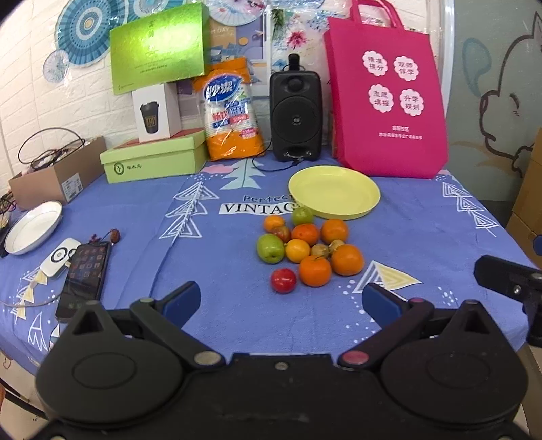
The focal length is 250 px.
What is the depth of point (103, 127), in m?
0.64
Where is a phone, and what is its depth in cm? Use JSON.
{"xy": [83, 284], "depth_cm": 29.7}
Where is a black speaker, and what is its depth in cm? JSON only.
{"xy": [294, 90], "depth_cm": 54.4}
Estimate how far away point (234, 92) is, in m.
0.58
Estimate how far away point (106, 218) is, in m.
0.46
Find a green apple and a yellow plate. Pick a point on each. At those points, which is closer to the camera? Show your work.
Green apple: pixel (270, 246), depth: about 35.2 cm
Yellow plate: pixel (334, 191), depth: about 51.9 cm
Compare the depths: 35.2 < 51.9
Closer: green apple
